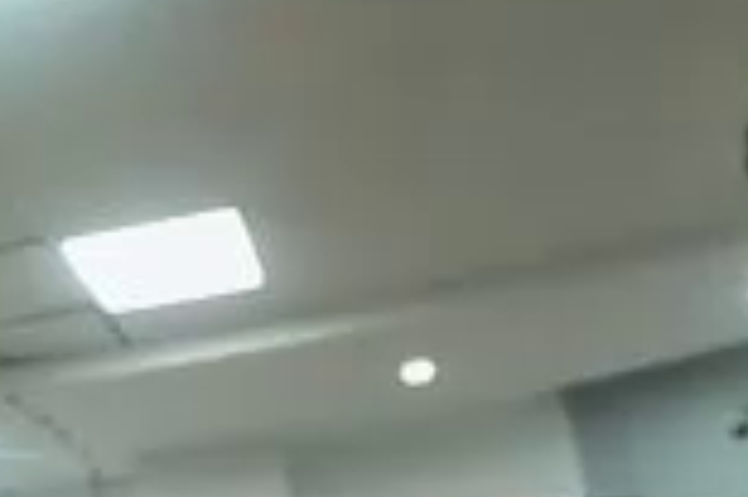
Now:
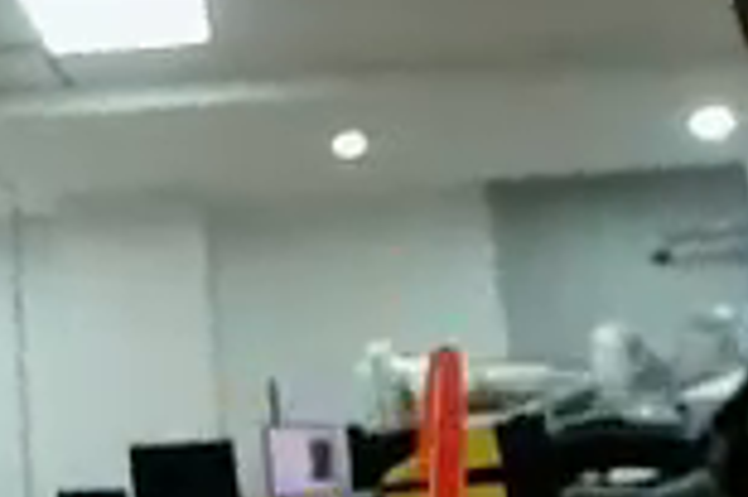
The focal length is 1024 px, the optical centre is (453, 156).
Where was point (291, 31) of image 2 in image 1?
[339, 265]
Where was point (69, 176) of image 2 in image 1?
[140, 433]
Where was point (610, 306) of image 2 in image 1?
[698, 488]
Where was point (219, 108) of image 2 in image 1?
[283, 350]
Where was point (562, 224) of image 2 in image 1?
[641, 417]
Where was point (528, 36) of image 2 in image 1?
[576, 235]
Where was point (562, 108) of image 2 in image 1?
[621, 301]
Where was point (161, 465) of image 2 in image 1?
out of view
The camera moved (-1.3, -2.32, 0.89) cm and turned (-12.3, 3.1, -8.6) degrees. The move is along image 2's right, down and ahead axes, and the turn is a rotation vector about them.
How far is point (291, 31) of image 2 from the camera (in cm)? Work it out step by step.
Match in image 1: (339, 265)
Lens distortion: small
With the camera's turn undone = (339, 265) rotated by (12.3, -3.1, 8.6) degrees = (284, 22)
Shift in y = 22 - 31 = -9 px, too small to triangulate
Depth by eye: about 373.6 cm
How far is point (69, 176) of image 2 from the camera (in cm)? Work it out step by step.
Match in image 1: (140, 433)
Lens distortion: too large to triangulate
Depth by eye: about 473.3 cm
